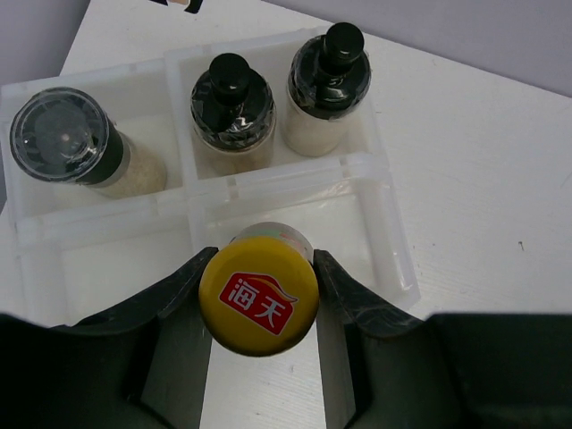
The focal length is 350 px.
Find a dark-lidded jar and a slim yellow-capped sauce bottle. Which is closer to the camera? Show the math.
Dark-lidded jar: pixel (331, 71), depth: about 23.6 cm
Slim yellow-capped sauce bottle: pixel (259, 295), depth: about 10.0 cm
Comparison: 10.0 < 23.6
Closer to the camera: slim yellow-capped sauce bottle
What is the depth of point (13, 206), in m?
0.305
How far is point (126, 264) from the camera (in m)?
0.341
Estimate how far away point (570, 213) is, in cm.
35.4
